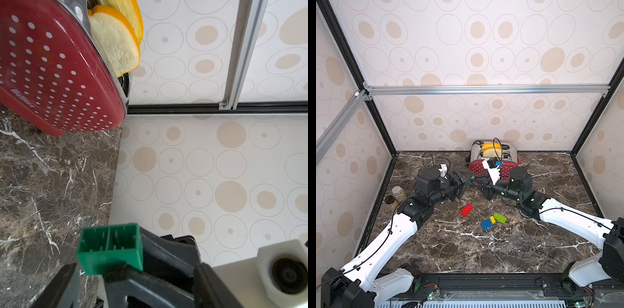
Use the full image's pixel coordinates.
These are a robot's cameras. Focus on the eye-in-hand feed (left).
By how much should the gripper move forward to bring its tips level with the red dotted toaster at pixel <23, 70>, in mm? Looks like 215 millimeters.
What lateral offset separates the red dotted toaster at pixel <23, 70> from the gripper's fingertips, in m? Maybe 0.142 meters to the left.
